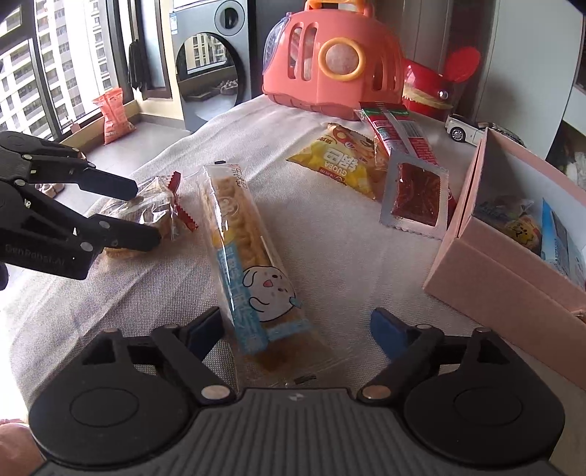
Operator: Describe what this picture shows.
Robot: A black gripper hovers over a cloth-covered table with packaged snacks, a pinkish box and a coral-colored plastic basket, while another black robot gripper reaches in from the left.
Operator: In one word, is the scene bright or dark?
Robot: Bright
Operator: Point column 253, row 216 to the long bread pack near column 249, row 264, how far (millimetres)? Answer in JSON.
Robot: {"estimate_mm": 42}
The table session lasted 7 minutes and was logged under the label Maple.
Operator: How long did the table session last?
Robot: 7 minutes
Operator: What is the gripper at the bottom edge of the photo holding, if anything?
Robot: Nothing
